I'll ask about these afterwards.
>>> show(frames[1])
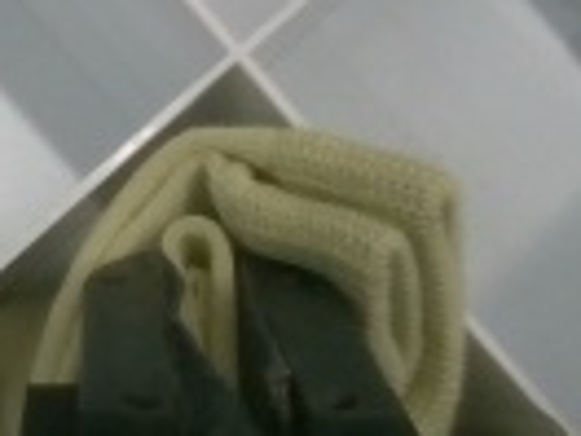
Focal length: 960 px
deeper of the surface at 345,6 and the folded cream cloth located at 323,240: The surface at 345,6
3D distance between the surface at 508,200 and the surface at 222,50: 0.08 meters
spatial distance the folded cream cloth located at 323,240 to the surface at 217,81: 0.02 meters
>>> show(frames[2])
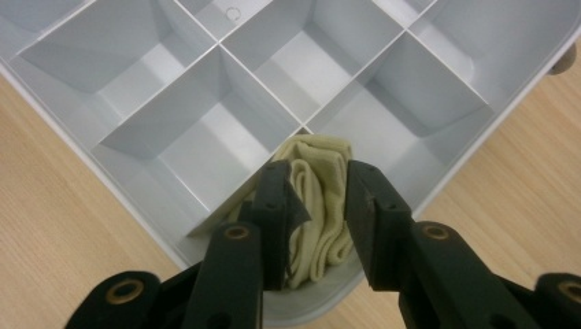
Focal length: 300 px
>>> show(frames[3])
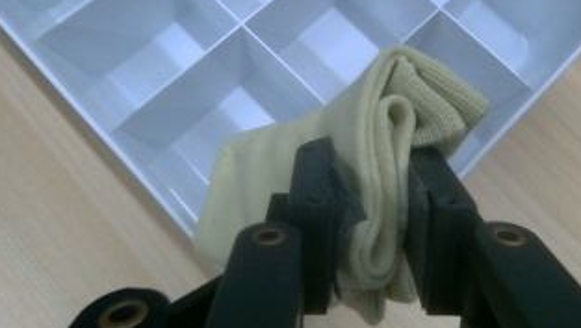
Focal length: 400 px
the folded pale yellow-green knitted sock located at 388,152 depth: 0.09 meters
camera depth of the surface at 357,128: 0.09 meters
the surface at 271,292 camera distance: 0.06 meters
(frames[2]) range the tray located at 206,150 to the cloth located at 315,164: 0.09 meters
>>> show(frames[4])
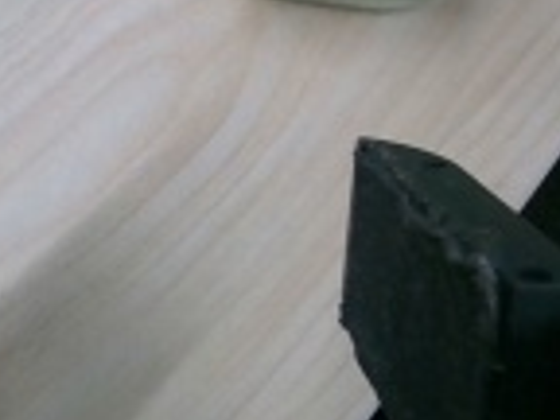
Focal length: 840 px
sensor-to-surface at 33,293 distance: 0.13 meters
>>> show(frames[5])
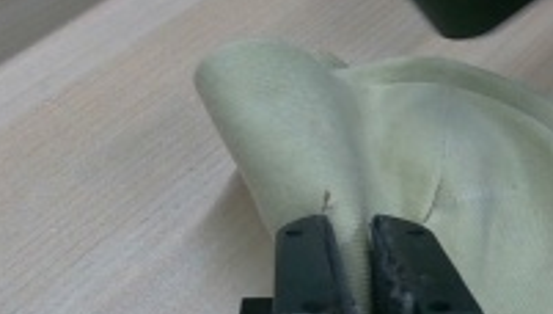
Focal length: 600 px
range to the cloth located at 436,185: 0.12 meters
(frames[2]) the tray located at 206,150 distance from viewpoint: 0.20 meters
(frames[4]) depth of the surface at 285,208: 0.15 meters
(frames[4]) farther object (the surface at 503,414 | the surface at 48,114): The surface at 48,114
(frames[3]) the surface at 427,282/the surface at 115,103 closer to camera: The surface at 427,282
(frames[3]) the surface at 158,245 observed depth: 0.23 meters
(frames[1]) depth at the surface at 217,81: 0.10 meters
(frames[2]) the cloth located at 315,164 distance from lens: 0.13 meters
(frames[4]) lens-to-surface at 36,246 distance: 0.13 meters
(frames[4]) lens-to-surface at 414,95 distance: 0.17 meters
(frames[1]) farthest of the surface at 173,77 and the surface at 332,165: The surface at 173,77
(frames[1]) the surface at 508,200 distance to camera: 0.17 meters
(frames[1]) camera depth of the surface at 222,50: 0.10 meters
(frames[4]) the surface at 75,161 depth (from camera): 0.14 meters
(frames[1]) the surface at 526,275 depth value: 0.17 meters
